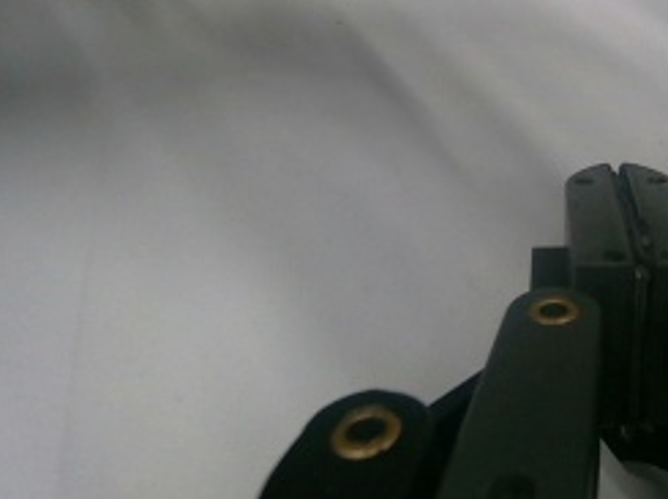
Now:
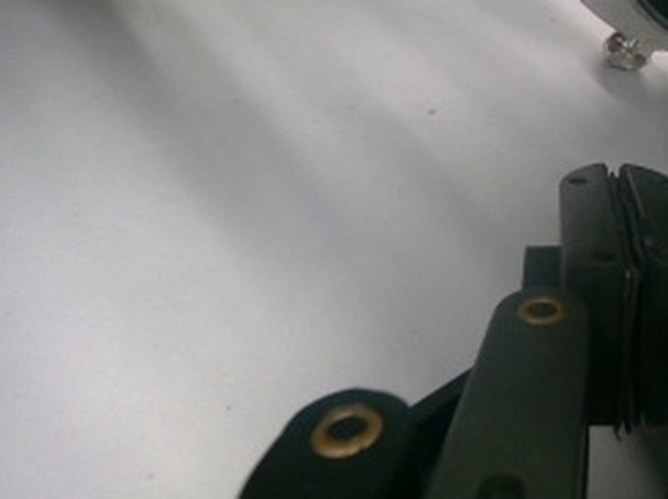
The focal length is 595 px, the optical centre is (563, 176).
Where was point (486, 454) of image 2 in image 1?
on the gripper
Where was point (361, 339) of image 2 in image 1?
out of view
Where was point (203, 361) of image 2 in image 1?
out of view
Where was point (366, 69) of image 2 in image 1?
hidden
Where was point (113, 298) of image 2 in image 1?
out of view
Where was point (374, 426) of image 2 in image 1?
on the gripper
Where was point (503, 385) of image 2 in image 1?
on the gripper
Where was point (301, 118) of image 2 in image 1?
hidden
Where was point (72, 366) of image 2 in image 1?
out of view
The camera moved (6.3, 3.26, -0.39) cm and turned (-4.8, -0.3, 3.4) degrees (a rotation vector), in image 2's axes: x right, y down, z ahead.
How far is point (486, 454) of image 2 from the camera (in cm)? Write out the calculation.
Same point in image 1: it moves with the camera, so can't triangulate
Estimated depth: about 4.8 cm
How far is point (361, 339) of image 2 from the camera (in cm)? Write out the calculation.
Same point in image 1: out of view, so can't triangulate
Estimated depth: about 11.1 cm
